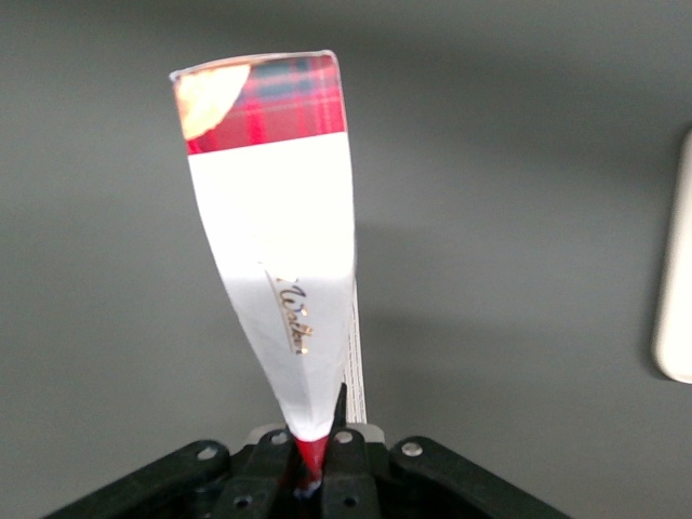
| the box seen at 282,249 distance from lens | 0.110m |
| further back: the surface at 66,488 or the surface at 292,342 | the surface at 66,488 |
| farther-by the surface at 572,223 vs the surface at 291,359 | 0.296m |
